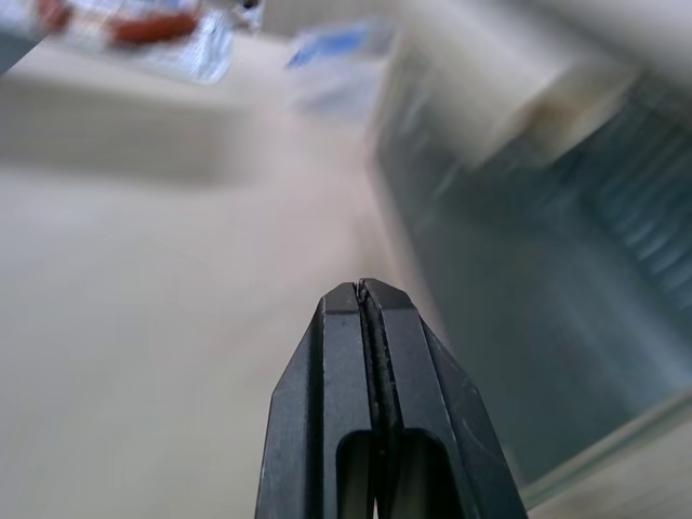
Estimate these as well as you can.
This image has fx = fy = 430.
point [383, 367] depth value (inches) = 2.7
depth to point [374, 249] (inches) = 10.7
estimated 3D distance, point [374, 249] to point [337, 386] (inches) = 8.3
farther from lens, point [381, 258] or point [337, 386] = point [381, 258]
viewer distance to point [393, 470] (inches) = 2.4
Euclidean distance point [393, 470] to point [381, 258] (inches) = 8.1
